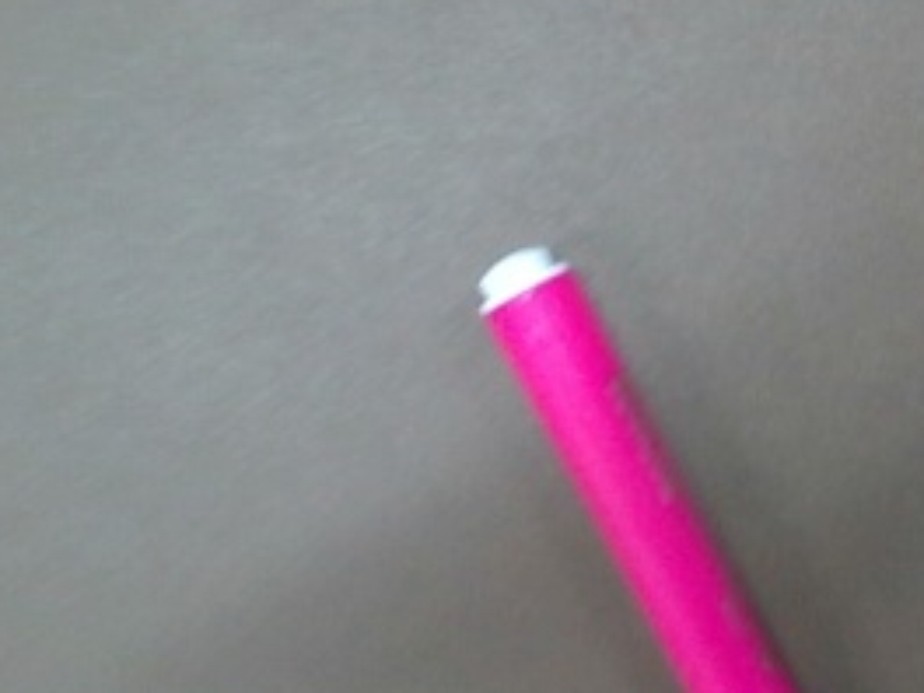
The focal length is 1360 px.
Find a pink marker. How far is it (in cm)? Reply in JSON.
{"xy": [551, 334], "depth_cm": 20.3}
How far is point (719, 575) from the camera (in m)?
0.210
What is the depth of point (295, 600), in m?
0.208
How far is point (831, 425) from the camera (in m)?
0.212
